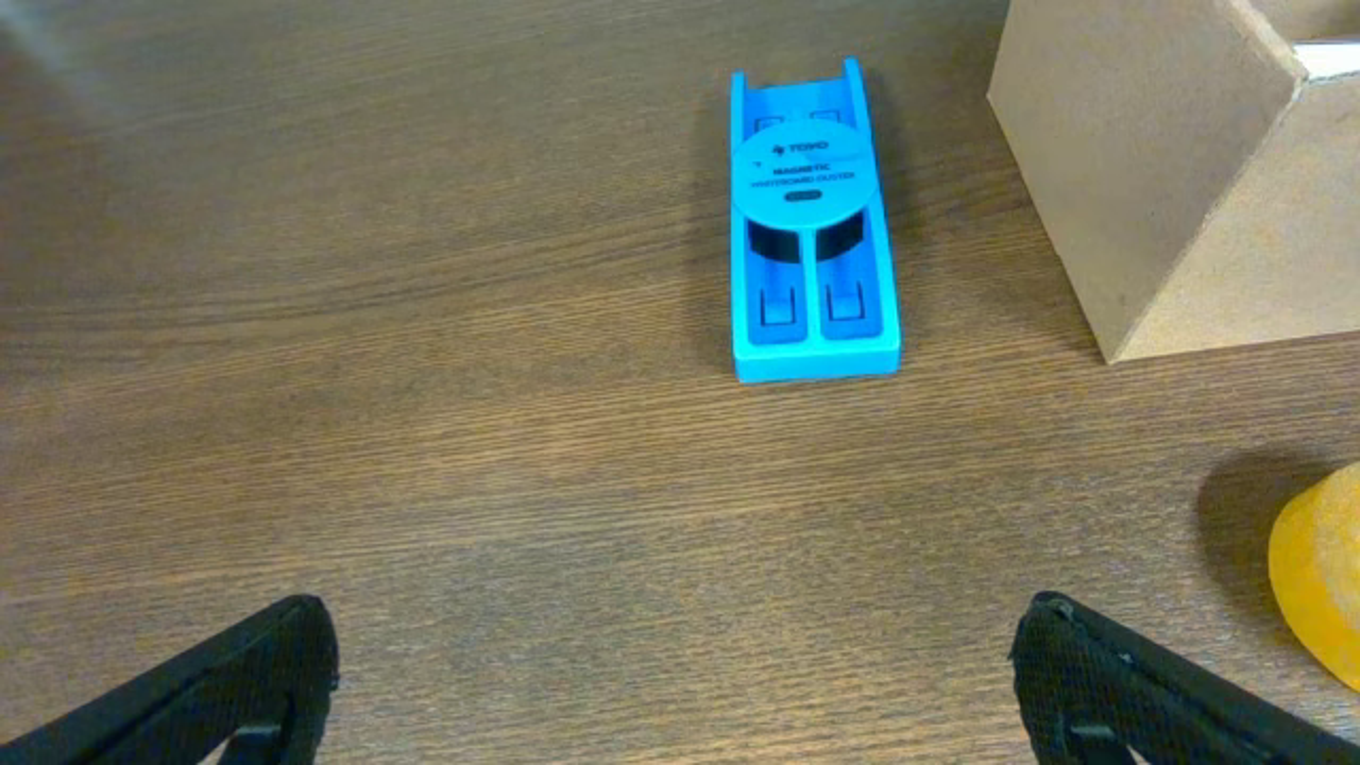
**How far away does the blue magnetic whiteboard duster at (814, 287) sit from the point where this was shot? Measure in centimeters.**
Roughly 22.3 centimeters

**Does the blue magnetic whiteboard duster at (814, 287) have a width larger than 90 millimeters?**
No

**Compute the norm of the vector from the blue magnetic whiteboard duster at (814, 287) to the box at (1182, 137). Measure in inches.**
Roughly 4.0 inches

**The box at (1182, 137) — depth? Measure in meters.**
Roughly 0.165 meters

